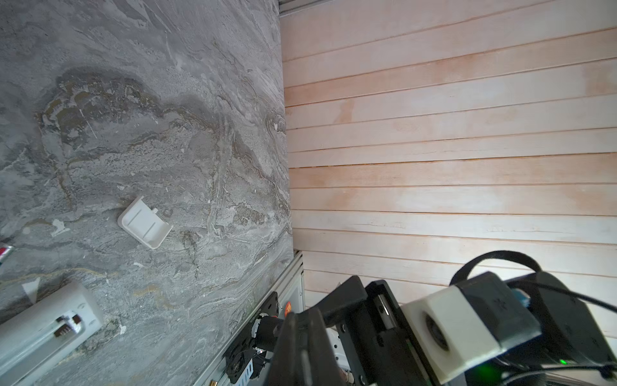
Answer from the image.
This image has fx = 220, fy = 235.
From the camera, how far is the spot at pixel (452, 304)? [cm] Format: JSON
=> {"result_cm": 11.6}
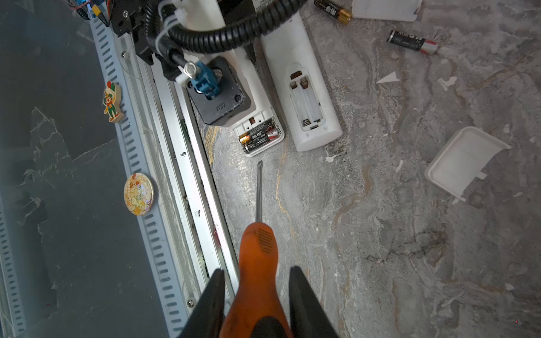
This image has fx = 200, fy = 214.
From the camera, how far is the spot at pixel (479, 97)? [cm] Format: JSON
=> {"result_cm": 19.7}
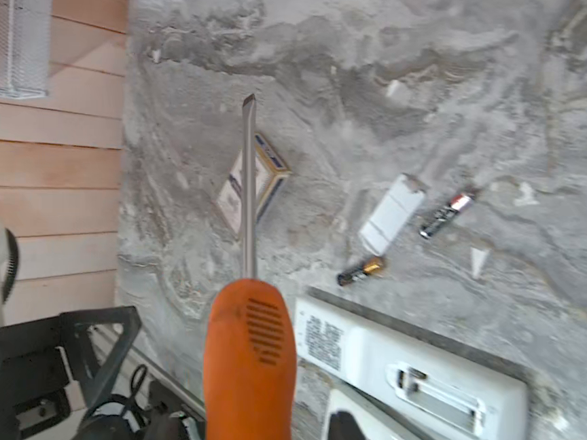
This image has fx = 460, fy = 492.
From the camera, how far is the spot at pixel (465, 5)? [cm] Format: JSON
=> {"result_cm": 31.1}
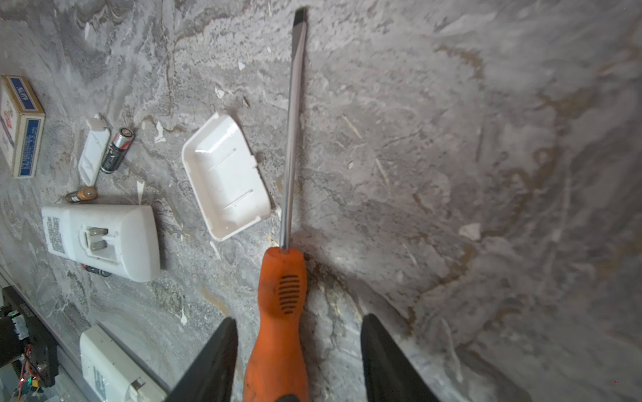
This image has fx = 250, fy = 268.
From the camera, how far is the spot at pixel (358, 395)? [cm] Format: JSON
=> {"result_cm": 11.8}
